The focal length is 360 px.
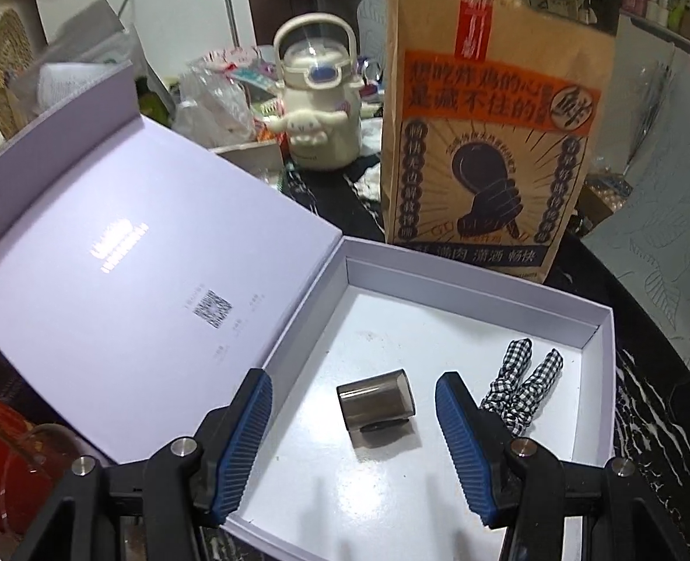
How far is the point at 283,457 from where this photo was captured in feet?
0.730

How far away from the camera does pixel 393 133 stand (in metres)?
0.213

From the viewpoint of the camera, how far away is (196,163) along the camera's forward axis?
25.9cm

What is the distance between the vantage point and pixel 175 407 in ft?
0.583

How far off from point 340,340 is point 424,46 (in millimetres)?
219

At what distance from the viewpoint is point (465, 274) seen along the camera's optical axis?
25.7 cm

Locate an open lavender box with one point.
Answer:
[600,356]

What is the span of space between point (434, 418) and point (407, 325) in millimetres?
82

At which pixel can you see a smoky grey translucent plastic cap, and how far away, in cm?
[377, 404], 20.4 cm

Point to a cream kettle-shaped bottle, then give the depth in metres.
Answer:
(318, 111), 0.367 metres

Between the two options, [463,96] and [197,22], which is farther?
[197,22]

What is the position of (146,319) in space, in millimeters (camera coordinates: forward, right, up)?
(194, -121, -23)

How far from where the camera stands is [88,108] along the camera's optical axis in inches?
8.10

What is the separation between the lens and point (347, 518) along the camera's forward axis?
7.58 inches

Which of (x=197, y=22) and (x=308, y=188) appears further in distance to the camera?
(x=197, y=22)

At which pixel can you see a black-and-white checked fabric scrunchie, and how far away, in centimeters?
[521,380], 23.5 centimeters

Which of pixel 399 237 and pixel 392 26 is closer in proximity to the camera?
pixel 392 26

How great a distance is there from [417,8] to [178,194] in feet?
0.669

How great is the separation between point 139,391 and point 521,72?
0.294m

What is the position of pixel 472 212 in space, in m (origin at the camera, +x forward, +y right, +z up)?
(0.253, 0.095, 0.051)

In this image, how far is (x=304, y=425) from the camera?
9.35 inches
